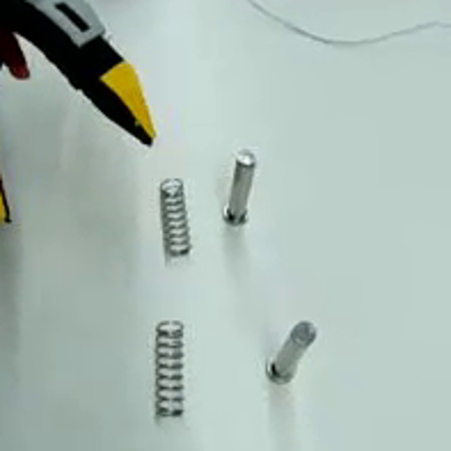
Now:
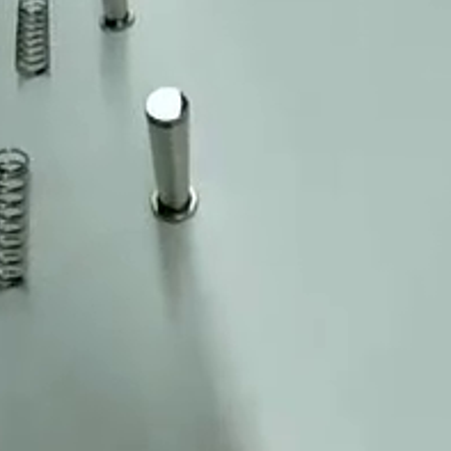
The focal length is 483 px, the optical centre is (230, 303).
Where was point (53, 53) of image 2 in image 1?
[192, 238]
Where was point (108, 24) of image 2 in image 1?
[229, 217]
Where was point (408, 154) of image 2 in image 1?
[431, 339]
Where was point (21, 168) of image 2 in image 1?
[179, 334]
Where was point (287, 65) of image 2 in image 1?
[356, 269]
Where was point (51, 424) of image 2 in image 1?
out of view
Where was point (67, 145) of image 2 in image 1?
[209, 320]
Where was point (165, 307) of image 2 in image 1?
[277, 440]
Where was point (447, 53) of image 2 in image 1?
out of view
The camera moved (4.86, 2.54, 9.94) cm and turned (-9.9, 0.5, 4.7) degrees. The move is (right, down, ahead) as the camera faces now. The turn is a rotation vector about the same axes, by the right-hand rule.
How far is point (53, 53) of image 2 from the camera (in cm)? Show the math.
Same point in image 1: (192, 238)
Lens distortion: too large to triangulate
Estimated depth: about 19.0 cm
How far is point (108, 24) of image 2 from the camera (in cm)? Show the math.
Same point in image 1: (229, 217)
Lens distortion: too large to triangulate
Estimated depth: about 19.4 cm
